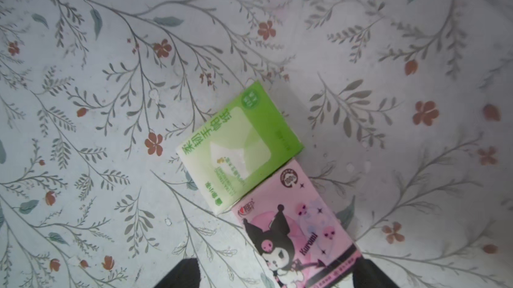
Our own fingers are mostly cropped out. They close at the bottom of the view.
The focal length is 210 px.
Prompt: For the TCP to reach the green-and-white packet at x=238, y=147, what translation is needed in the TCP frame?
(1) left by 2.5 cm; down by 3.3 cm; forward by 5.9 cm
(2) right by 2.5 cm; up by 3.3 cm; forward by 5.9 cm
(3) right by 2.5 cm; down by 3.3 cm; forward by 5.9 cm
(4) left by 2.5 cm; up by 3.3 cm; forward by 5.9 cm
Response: 4

